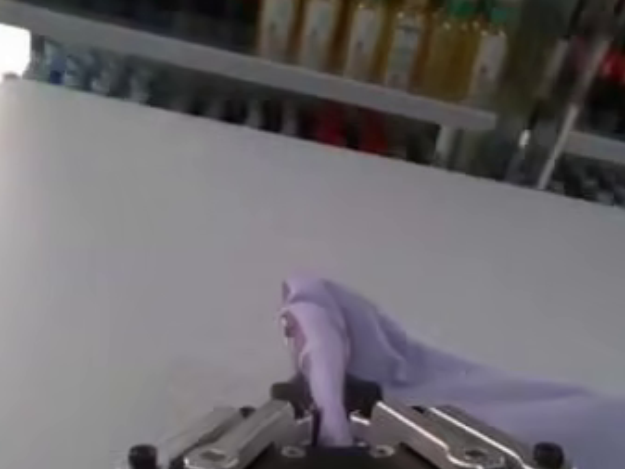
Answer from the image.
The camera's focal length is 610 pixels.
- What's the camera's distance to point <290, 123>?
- 122.7 cm
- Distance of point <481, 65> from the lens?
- 104.6 cm
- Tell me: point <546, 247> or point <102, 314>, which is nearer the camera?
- point <102, 314>
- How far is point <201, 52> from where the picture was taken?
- 99.6 cm
